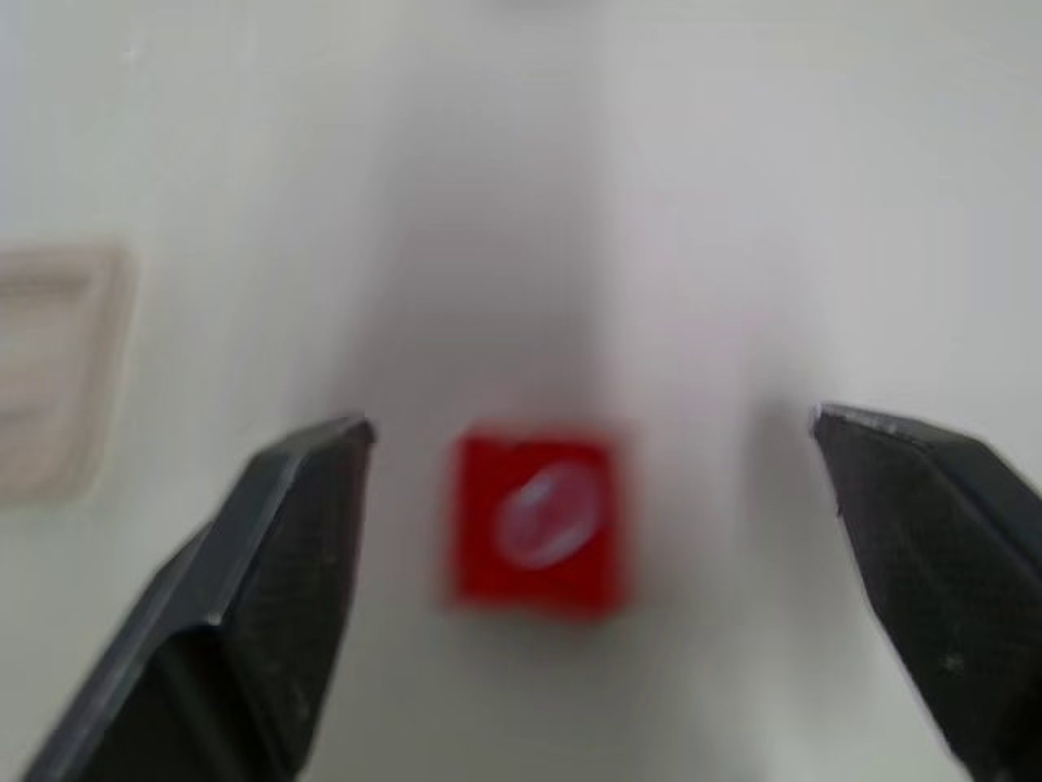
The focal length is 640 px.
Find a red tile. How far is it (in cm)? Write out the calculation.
Pixel: (538, 517)
Edge pixels: (536, 606), (543, 433)
Apparent span = sqrt((543 - 536)^2 + (606 - 433)^2) = 173 px
True span ≈ 2.9 cm
Distance from the camera = focal length * true span / apparent span = 640 * 2.9 / 173 = 10.7 cm
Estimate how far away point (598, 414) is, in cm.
12.0
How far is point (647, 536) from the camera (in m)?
0.112
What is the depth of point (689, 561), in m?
0.110
